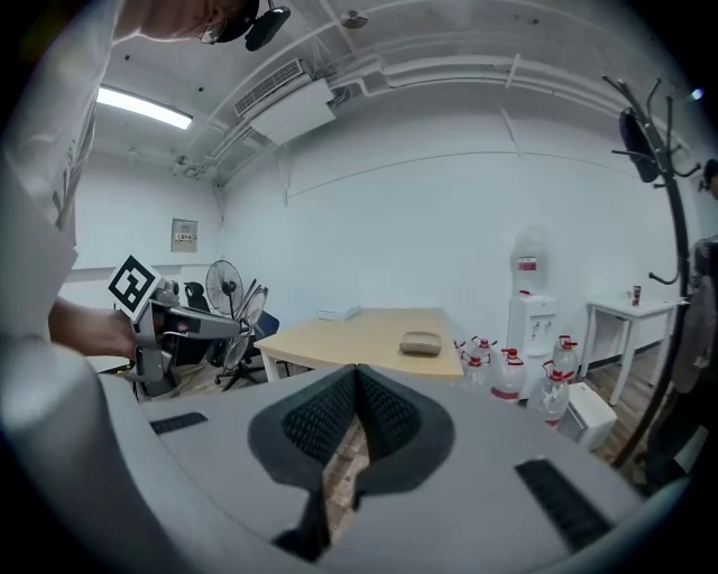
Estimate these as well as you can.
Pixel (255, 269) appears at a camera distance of 2276 millimetres.
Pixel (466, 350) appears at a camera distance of 1224 millimetres.
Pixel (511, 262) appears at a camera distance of 1148 millimetres.
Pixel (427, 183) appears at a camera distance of 1374 millimetres.
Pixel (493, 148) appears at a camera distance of 1102 millimetres.
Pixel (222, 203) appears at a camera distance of 2656 millimetres.
